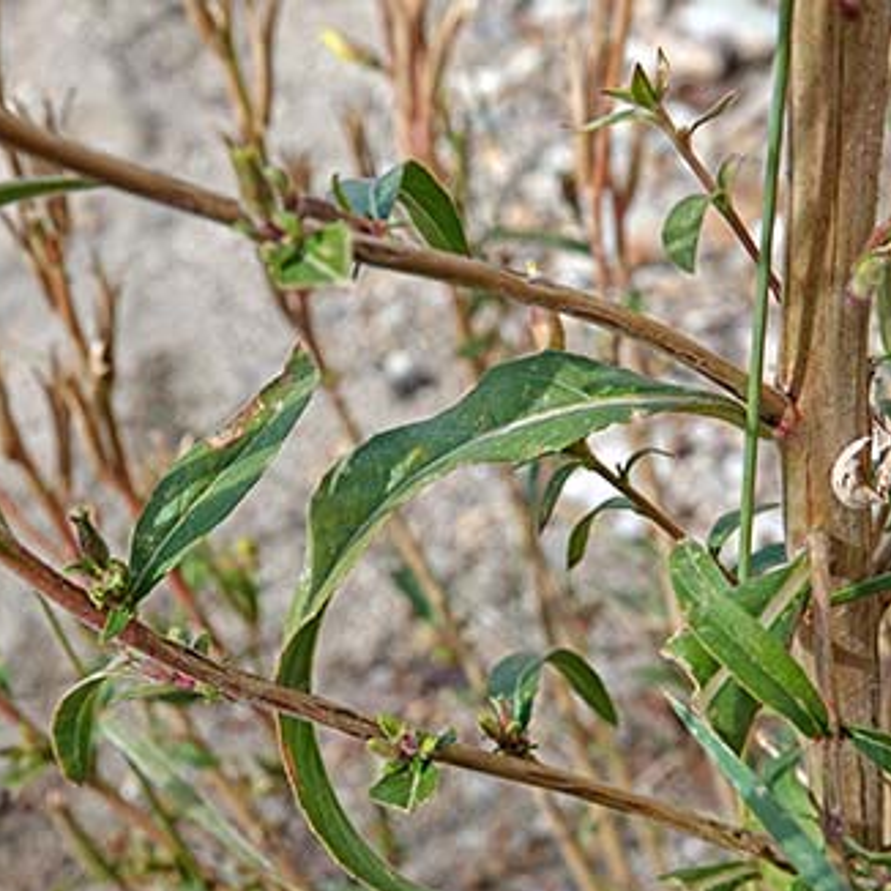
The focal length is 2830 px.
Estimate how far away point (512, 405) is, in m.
0.357
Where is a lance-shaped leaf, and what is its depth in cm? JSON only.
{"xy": [394, 479], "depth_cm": 35.2}
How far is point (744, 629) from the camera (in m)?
0.348
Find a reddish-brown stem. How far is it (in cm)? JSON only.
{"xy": [362, 722], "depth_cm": 35.4}
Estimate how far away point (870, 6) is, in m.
0.335
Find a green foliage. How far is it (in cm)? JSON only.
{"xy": [214, 479], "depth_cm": 35.8}
